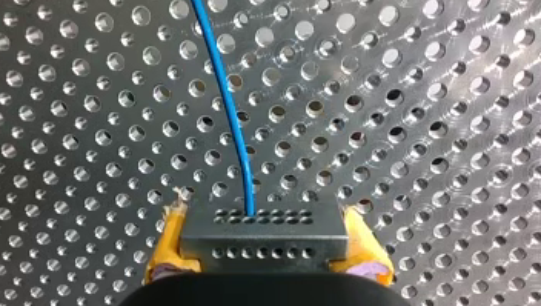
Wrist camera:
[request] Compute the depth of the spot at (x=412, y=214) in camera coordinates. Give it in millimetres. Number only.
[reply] 261
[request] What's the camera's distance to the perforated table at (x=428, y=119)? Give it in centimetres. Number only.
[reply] 24.0
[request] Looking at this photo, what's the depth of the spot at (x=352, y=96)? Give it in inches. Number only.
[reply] 9.5
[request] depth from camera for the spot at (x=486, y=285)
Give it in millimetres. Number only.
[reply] 275
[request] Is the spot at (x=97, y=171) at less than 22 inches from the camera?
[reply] yes
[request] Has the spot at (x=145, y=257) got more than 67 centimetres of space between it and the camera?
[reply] no
